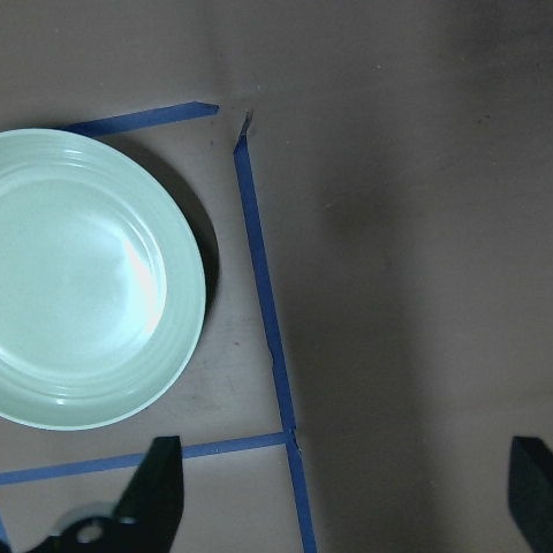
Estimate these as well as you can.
### As viewed from the wrist camera, by how much is the plate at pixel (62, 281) above or below the gripper's line?
Options: 3.2 cm up | 3.2 cm down
3.2 cm up

### How far do I shift left or right to line up with the plate?
Options: 16.8 cm to the left | 16.8 cm to the right
16.8 cm to the left

### Does the TCP fall short of the plate after 40 cm along its heading?
Options: Yes | No
No

